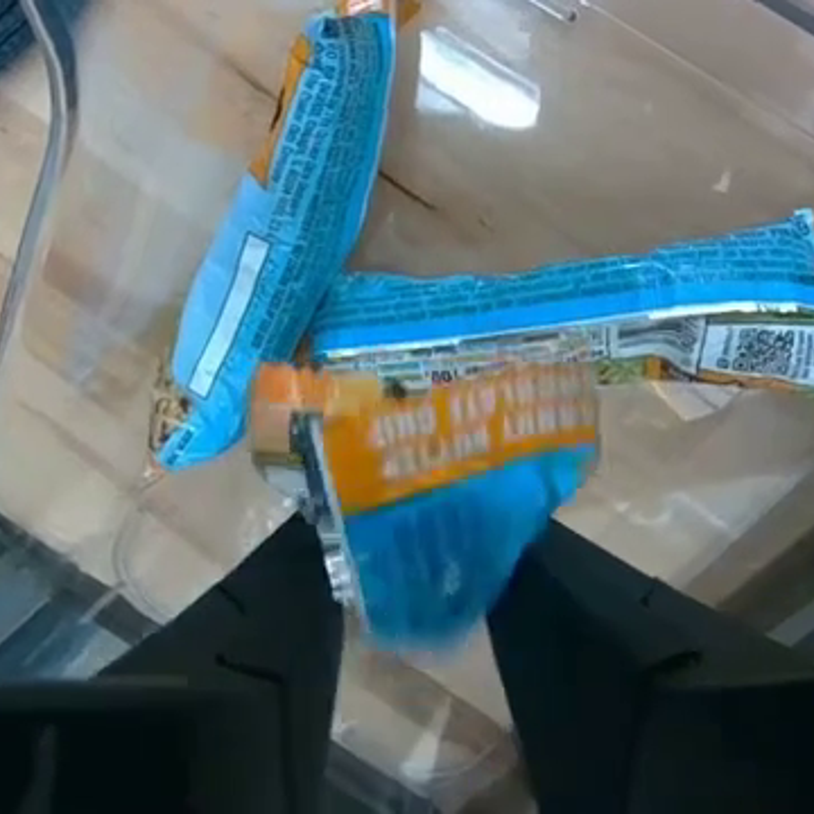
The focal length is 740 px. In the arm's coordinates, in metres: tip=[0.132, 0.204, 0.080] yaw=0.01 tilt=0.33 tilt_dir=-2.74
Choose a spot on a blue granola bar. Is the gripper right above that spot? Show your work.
Blue granola bar: pixel (433, 487)
Going straight down, the gripper lands at: (487, 366)
Offset right in the picture ≈ 0.004 m
Offset up in the picture ≈ 0.021 m (as if seen from straight overhead; perspective puts the point's pixel below the landing spot)
Picture right, in the arm's axes = (cos(yaw), sin(yaw)) = (cos(0.01), sin(0.01)) = (1.000, 0.010)
Picture up, in the arm's axes = (-sin(yaw), cos(yaw)) = (-0.010, 1.000)
Move = offset right × picture right + offset up × picture up = 0.004 × (1.000, 0.010) + 0.021 × (-0.010, 1.000) = (0.004, 0.021) m
Goal = tip + move = (0.132, 0.204) + (0.004, 0.021) = (0.136, 0.225) m
Distance to move = √(0.004² + 0.021²) = 0.021 m
Lined up (within 0.02 m)? 0.021 ≥ 0.02, so no
